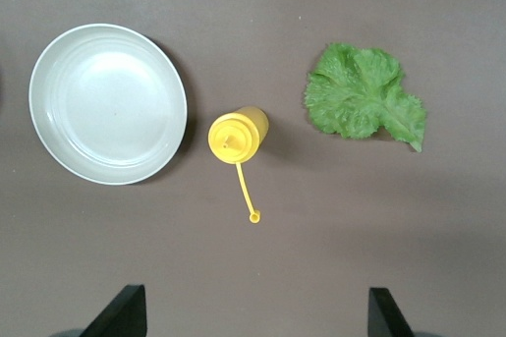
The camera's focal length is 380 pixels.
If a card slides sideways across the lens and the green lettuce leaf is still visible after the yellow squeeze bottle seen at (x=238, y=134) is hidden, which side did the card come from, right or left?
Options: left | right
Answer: left
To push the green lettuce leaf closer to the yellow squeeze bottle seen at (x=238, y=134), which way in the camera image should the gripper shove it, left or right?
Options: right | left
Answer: left
